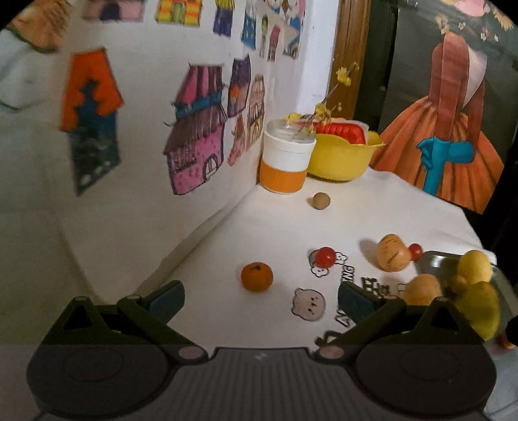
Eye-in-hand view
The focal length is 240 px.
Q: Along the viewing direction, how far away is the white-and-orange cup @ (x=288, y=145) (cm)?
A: approximately 33.9 cm
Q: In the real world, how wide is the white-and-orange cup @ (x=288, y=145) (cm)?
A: approximately 7.4 cm
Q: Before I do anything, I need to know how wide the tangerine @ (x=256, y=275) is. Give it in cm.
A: approximately 3.0 cm
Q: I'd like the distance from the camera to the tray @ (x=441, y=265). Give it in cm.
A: approximately 27.6 cm
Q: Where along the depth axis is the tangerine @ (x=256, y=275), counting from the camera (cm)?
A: approximately 21.4 cm
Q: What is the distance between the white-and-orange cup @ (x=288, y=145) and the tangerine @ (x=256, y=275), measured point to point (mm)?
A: approximately 210 mm
